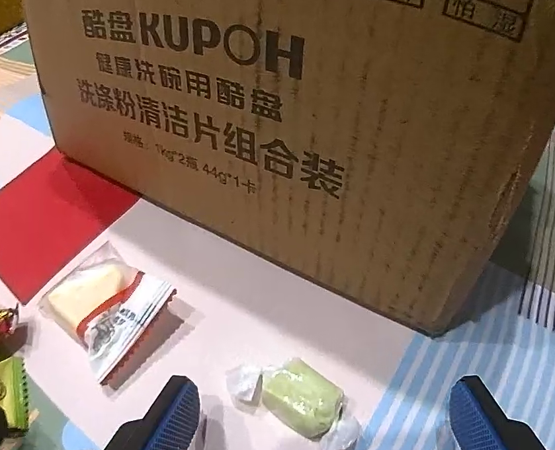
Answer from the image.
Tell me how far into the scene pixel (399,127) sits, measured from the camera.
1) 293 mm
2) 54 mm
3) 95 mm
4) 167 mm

3

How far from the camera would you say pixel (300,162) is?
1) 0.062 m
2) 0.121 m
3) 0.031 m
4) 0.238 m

2

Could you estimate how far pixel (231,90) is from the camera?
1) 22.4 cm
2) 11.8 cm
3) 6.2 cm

2

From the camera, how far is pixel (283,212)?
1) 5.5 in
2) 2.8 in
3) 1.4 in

1

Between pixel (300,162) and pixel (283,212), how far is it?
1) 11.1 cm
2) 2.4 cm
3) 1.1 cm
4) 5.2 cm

2

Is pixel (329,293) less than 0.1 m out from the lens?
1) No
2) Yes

1

